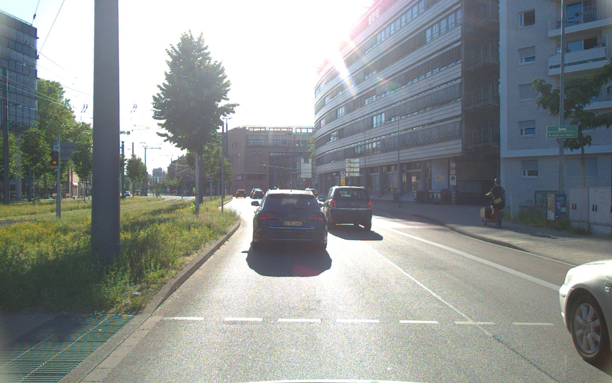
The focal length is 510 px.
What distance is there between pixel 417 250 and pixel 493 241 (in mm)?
3462

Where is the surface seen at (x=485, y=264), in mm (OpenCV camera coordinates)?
(3786, 1565, 11173)

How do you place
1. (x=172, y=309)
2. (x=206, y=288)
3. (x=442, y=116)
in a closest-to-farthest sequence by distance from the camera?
(x=172, y=309)
(x=206, y=288)
(x=442, y=116)

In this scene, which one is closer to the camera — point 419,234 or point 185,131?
point 185,131

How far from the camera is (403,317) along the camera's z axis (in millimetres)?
6507

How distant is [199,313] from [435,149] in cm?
4666

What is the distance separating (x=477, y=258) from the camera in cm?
1217

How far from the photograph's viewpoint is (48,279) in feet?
23.1

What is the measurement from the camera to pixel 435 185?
54.2 meters

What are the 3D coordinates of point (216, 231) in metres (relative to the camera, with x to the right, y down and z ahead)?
(-2.73, 1.19, 14.84)

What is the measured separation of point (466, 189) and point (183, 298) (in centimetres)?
4962

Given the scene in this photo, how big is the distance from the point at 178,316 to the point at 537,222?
60.7 feet

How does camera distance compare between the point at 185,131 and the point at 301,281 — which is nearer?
the point at 301,281

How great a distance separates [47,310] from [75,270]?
2.14 ft

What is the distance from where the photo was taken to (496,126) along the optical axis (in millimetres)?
46958

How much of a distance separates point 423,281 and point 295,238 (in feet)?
11.1

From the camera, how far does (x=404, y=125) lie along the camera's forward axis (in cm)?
5749

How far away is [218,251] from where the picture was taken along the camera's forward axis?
12442 mm

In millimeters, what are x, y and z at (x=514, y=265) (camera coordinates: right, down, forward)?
(4664, 1675, 11771)

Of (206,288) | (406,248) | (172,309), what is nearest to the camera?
(172,309)

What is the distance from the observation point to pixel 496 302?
7.41 metres

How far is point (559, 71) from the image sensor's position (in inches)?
1519

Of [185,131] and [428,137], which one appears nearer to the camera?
[185,131]
